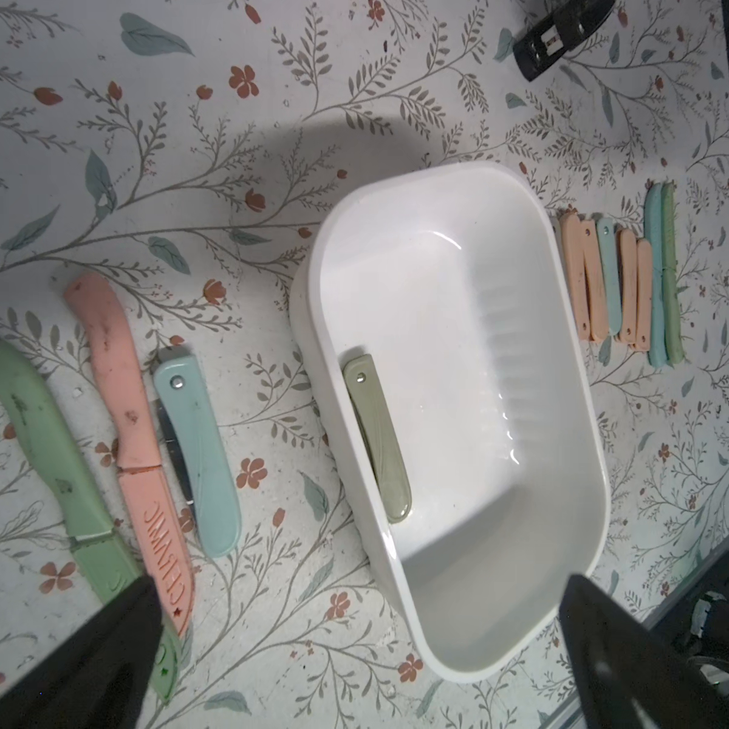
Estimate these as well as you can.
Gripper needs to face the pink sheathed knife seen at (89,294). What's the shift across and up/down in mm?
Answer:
119 mm left, then 32 mm up
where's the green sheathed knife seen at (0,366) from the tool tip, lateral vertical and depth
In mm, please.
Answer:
147 mm left, then 12 mm up, then 87 mm forward
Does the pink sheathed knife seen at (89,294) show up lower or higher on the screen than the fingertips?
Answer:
higher
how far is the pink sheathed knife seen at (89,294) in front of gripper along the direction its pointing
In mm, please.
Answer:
111 mm
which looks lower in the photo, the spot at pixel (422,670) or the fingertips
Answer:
the spot at pixel (422,670)
